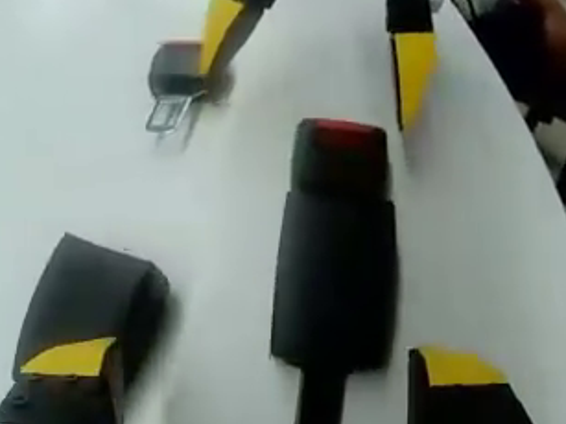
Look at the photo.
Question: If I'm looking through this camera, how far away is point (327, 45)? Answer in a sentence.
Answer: From where the picture was taken, point (327, 45) is about 30.5 centimeters away.

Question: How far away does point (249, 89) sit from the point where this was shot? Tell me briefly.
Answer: The scene depth at point (249, 89) is 26.3 centimeters.

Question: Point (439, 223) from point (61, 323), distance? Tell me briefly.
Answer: Between point (439, 223) and point (61, 323), the distance is 19.0 centimeters.

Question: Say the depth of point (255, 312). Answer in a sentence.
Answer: The estimated depth of point (255, 312) from the camera is 17.2 centimeters.

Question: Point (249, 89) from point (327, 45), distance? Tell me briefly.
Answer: From point (249, 89) to point (327, 45) it is 9.1 centimeters.

